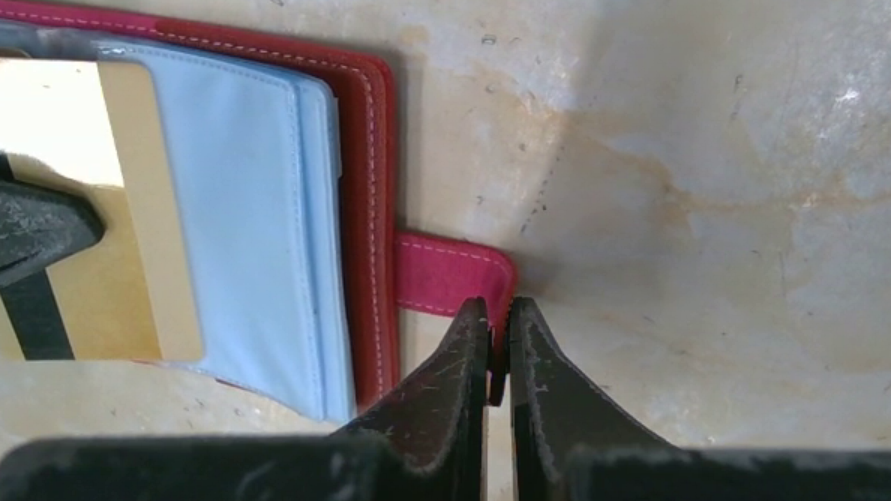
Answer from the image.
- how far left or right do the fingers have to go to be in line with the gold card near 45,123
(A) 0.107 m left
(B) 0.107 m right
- A
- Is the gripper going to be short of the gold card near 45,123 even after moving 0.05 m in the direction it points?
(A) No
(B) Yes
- A
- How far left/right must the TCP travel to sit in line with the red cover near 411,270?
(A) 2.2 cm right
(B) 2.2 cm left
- B
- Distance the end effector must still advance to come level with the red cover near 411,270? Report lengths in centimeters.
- 1.0 cm
